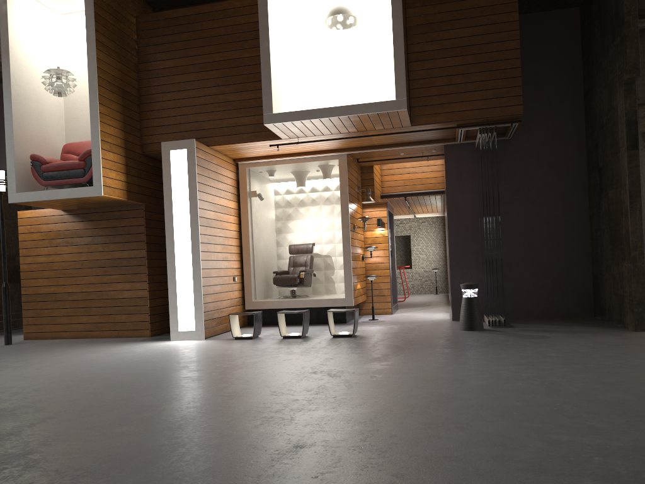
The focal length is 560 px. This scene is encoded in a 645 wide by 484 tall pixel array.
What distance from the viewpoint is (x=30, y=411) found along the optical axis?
431cm

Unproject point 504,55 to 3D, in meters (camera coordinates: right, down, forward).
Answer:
(2.63, -3.09, 8.03)

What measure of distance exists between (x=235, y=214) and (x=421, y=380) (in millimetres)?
6147

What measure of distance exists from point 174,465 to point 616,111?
7.26 m

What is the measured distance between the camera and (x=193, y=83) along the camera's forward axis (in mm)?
9068

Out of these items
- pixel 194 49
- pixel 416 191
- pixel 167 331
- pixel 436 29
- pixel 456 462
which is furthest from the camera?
pixel 416 191

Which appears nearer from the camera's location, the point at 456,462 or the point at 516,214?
the point at 456,462

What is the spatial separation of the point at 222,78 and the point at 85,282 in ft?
13.6

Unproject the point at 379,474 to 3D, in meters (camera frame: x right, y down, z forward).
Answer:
(0.27, 0.98, 2.66)

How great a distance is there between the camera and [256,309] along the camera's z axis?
34.2 feet

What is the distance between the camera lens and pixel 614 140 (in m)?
7.64

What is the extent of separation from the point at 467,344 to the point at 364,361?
1581 mm

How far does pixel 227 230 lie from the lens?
9.68m

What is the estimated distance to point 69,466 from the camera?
9.82ft

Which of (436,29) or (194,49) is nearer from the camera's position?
(436,29)

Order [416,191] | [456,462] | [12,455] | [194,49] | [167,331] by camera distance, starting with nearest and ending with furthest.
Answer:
[456,462] < [12,455] < [194,49] < [167,331] < [416,191]

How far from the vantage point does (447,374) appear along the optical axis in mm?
4986

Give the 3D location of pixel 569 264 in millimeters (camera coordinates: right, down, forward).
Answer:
(4074, -91, 9192)

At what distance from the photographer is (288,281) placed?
10.7 metres

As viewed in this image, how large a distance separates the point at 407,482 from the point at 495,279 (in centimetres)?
645

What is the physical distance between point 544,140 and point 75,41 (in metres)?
8.12

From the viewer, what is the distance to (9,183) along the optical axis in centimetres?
848

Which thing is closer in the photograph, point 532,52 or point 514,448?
point 514,448
